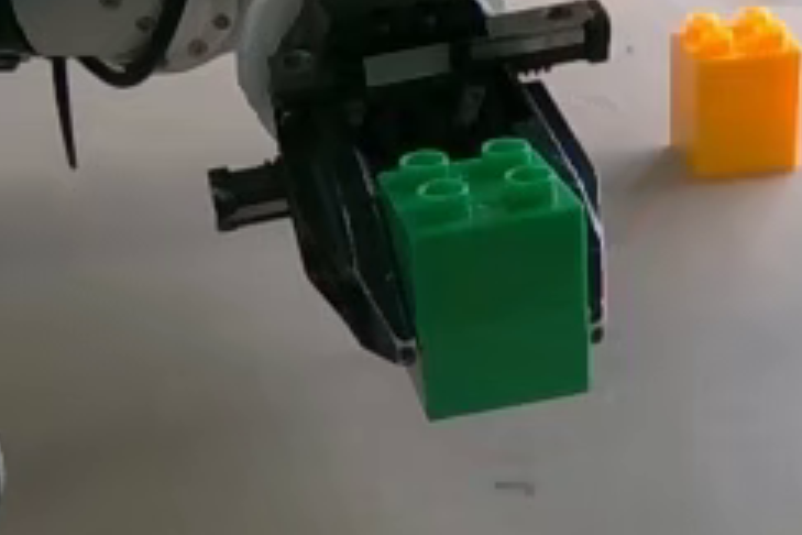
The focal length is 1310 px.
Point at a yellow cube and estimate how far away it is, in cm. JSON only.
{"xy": [734, 67], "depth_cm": 36.3}
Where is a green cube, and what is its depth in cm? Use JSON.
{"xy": [490, 232], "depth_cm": 22.4}
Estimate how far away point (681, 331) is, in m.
0.308
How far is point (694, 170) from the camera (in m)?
0.377
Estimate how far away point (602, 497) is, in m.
0.258
